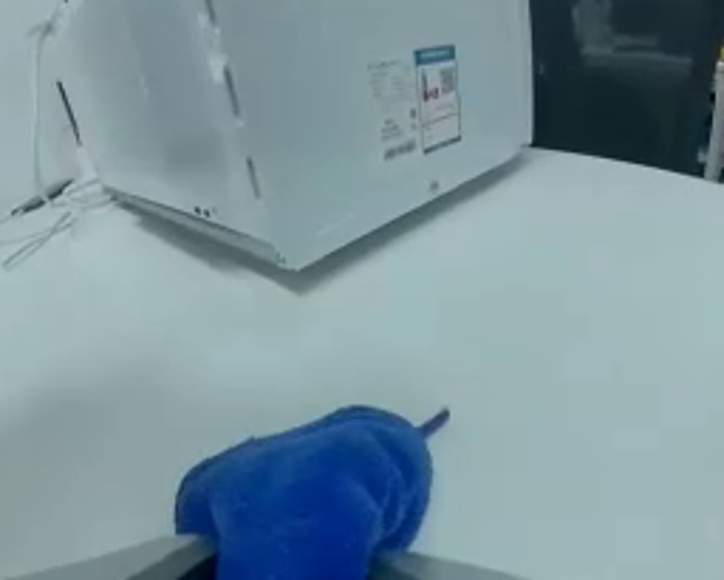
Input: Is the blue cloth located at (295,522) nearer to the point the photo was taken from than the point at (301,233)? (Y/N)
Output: Y.
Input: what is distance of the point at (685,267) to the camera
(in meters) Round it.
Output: 0.23 meters.
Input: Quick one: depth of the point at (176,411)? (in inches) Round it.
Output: 7 inches.
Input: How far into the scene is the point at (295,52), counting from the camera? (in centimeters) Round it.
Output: 20 centimeters.
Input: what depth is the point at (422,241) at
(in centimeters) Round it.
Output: 29 centimeters.
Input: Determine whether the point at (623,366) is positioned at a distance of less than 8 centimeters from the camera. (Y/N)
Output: N.
